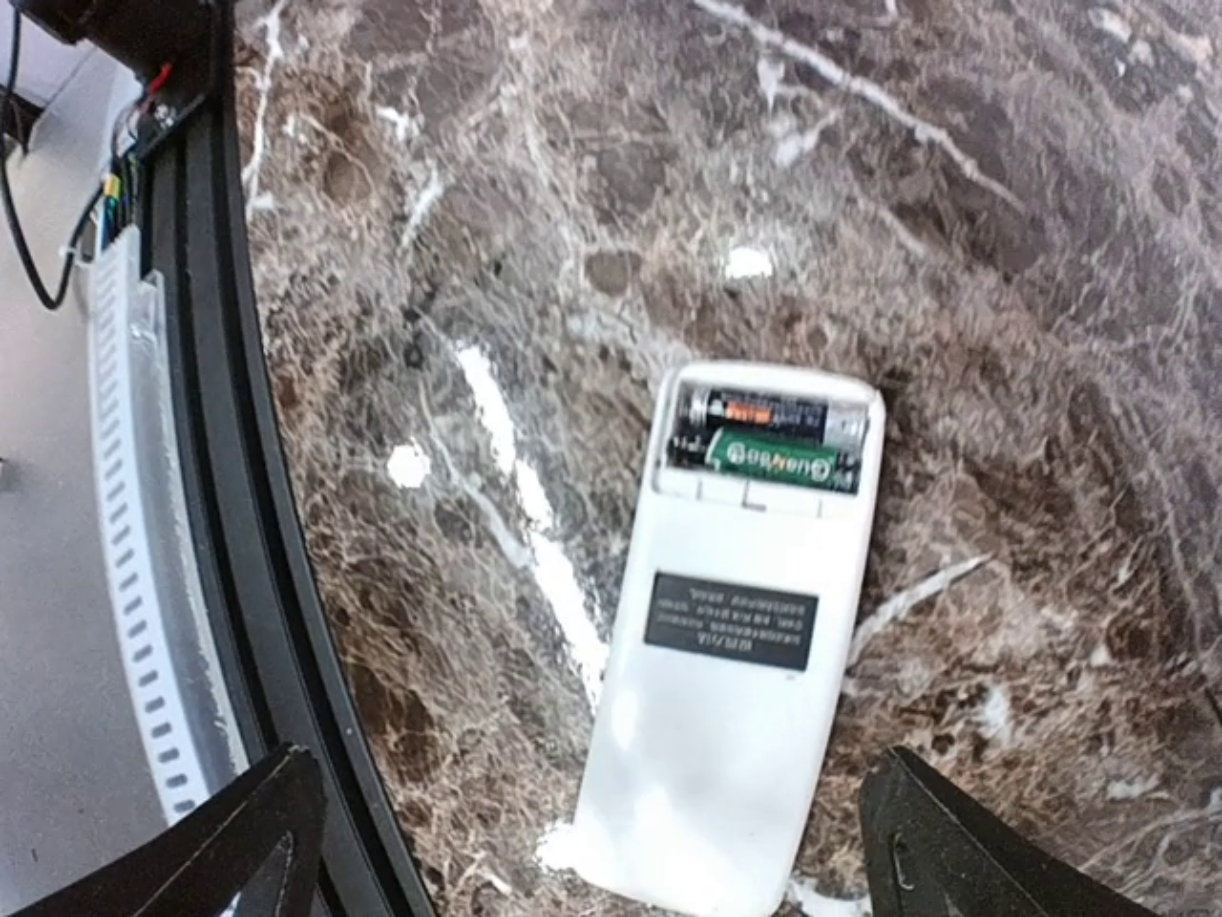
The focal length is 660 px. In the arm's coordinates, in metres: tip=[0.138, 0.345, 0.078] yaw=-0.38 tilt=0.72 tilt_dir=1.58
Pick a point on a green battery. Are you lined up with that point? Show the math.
Green battery: pixel (757, 457)
Where the gripper would land if lowered vertically: (664, 733)
Error right in the picture ≈ 0.022 m
Error up in the picture ≈ 0.061 m
Picture right, in the arm's axes = (cos(yaw), sin(yaw)) = (cos(-0.38), sin(-0.38)) = (0.929, -0.371)
Picture up, in the arm's axes = (-sin(yaw), cos(yaw)) = (0.371, 0.929)
Move = error right × picture right + error up × picture up = 0.022 × (0.929, -0.371) + 0.061 × (0.371, 0.929) = (0.043, 0.049) m
Target = tip + move = (0.138, 0.345) + (0.043, 0.049) = (0.181, 0.394) m
Length of the move = √(0.043² + 0.049²) = 0.065 m
Lined up (within 0.02 m)? 0.065 ≥ 0.02, so no
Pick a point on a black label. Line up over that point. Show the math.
Black label: pixel (697, 616)
Where the gripper would land if lowered vertically: (664, 733)
Error right in the picture ≈ 0.008 m
Error up in the picture ≈ 0.027 m
Picture right, in the arm's axes = (cos(yaw), sin(yaw)) = (cos(-0.38), sin(-0.38)) = (0.929, -0.371)
Picture up, in the arm's axes = (-sin(yaw), cos(yaw)) = (0.371, 0.929)
Move = error right × picture right + error up × picture up = 0.008 × (0.929, -0.371) + 0.027 × (0.371, 0.929) = (0.017, 0.022) m
Target = tip + move = (0.138, 0.345) + (0.017, 0.022) = (0.155, 0.367) m
Length of the move = √(0.017² + 0.022²) = 0.028 m
Already lined up (within 0.02 m)? 0.028 ≥ 0.02, so no
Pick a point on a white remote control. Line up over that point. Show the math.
White remote control: pixel (745, 572)
Where the gripper would land if lowered vertically: (664, 733)
Error right in the picture ≈ 0.019 m
Error up in the picture ≈ 0.037 m
Picture right, in the arm's axes = (cos(yaw), sin(yaw)) = (cos(-0.38), sin(-0.38)) = (0.929, -0.371)
Picture up, in the arm's axes = (-sin(yaw), cos(yaw)) = (0.371, 0.929)
Move = error right × picture right + error up × picture up = 0.019 × (0.929, -0.371) + 0.037 × (0.371, 0.929) = (0.031, 0.027) m
Target = tip + move = (0.138, 0.345) + (0.031, 0.027) = (0.169, 0.372) m
Length of the move = √(0.031² + 0.027²) = 0.041 m
Already lined up (within 0.02 m)? 0.041 ≥ 0.02, so no
